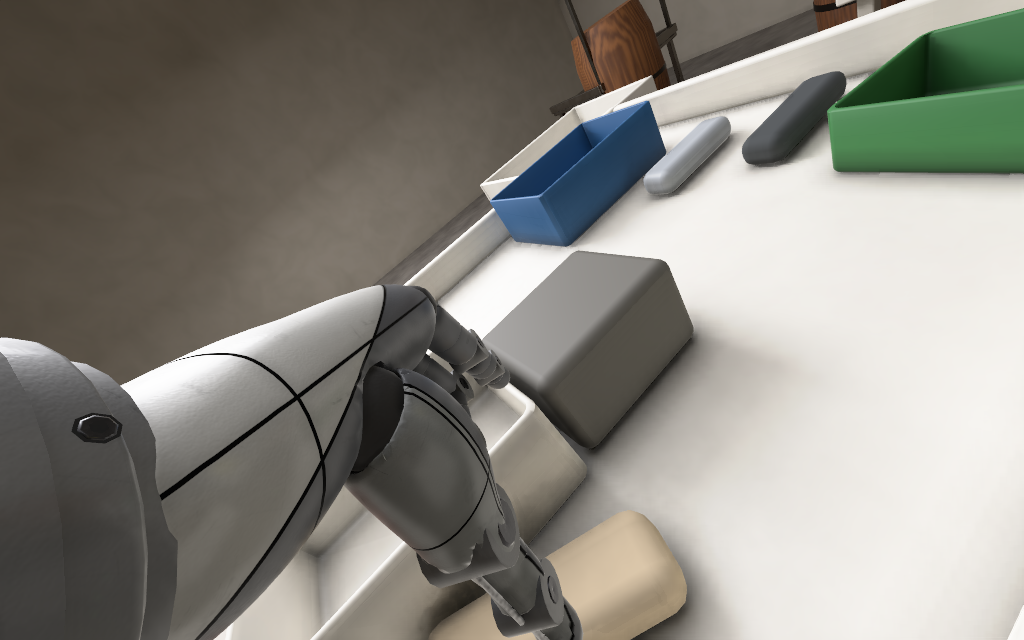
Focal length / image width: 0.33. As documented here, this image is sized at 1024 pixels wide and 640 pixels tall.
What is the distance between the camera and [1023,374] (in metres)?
0.263

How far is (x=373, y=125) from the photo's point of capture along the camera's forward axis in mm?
4550

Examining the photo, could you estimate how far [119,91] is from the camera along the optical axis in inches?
136.62

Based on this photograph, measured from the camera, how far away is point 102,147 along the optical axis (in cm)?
349.8

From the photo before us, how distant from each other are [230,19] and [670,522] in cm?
555.4

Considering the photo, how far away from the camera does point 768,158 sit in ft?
1.983

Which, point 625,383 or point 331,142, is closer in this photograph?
point 625,383

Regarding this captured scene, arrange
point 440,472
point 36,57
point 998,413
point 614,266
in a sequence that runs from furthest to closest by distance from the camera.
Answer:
point 36,57 → point 614,266 → point 998,413 → point 440,472

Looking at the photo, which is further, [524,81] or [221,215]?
[524,81]

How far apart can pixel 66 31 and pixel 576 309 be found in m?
5.511

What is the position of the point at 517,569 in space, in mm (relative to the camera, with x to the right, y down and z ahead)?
(2, 75, 111)

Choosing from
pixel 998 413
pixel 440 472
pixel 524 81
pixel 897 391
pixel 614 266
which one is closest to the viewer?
pixel 440 472

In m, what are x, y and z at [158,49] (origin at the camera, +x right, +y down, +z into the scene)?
(-3.391, -2.595, 3.530)

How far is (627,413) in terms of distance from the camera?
0.416 m

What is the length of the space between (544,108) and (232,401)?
21.139ft

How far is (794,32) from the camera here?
129.34 inches

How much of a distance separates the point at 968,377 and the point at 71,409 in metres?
0.460

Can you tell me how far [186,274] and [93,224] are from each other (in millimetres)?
806

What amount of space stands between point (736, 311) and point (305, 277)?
5.032 metres

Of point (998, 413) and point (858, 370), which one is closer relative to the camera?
point (998, 413)

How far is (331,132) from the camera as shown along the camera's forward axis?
171.47 inches

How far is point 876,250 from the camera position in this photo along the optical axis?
39.6 centimetres

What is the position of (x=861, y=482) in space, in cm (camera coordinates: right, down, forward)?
(25.4, 11.8, 26.8)
